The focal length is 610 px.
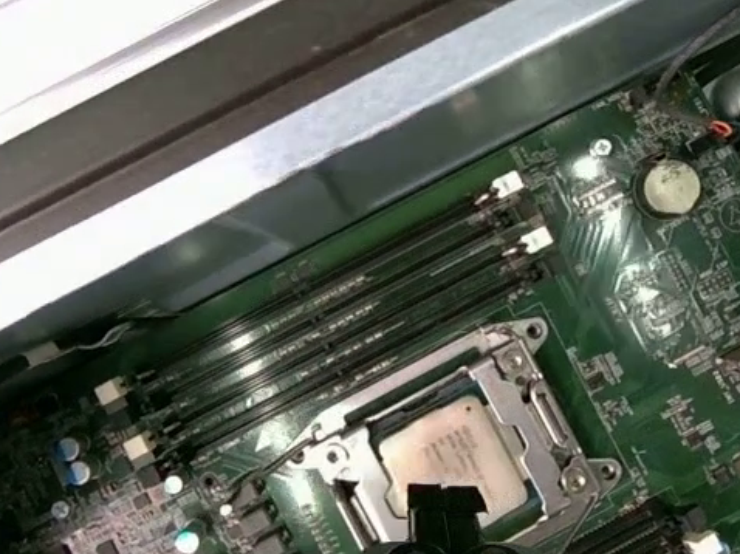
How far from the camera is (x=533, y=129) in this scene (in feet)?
0.702

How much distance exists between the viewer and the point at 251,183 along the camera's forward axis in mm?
70

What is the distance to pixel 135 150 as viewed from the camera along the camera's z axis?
6.9 centimetres

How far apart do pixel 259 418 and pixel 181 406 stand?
27 millimetres

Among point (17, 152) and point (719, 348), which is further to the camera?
point (719, 348)

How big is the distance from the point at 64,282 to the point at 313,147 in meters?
0.032

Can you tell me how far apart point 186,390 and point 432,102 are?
175 millimetres

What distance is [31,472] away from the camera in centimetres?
22.3

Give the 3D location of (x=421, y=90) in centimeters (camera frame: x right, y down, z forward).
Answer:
(0.6, -2.2, 7.0)

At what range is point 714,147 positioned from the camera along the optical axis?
204 mm

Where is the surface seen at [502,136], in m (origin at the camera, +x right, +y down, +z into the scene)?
(0.046, -0.048, 0.207)

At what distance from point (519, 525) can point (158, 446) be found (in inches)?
4.93

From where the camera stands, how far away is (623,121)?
215 millimetres

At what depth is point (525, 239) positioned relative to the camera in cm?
20.0

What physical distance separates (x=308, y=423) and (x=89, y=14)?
0.185 m

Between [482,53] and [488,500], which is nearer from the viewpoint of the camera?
[482,53]

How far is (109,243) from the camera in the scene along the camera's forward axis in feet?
0.231

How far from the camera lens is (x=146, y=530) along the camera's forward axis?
0.725 ft

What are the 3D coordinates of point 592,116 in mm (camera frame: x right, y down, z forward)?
(80, -58, 216)

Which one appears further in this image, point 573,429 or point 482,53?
point 573,429

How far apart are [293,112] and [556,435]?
173mm
